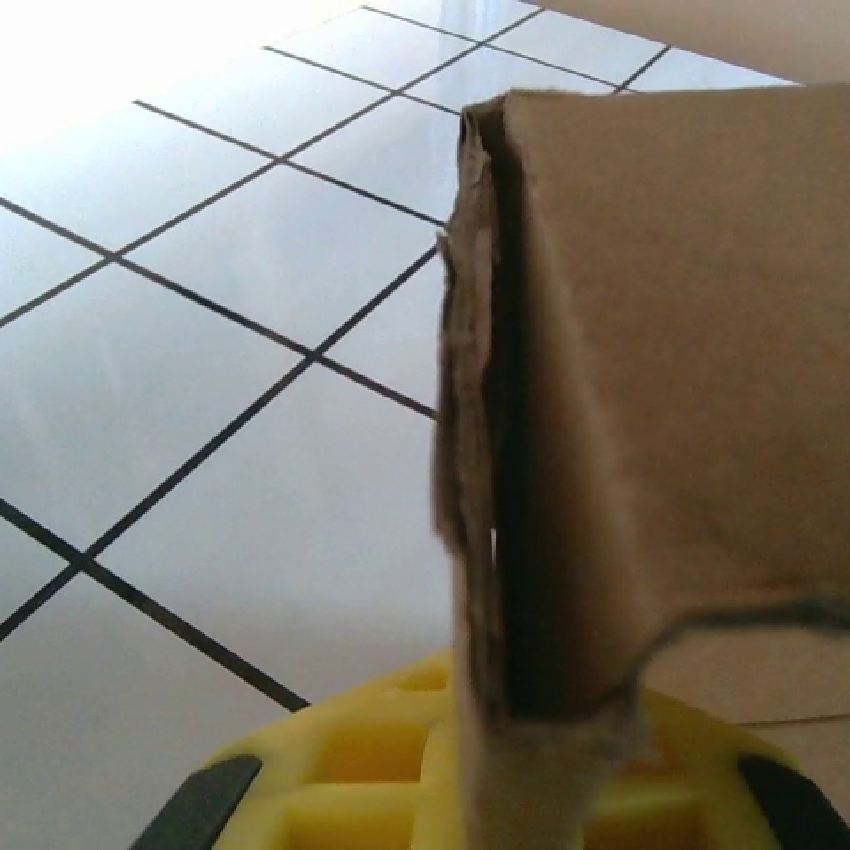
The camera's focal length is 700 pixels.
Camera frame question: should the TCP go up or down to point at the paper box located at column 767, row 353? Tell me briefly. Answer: Up, in its own frame.
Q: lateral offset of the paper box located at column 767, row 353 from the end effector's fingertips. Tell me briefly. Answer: Best guess: 0.017 meters right.
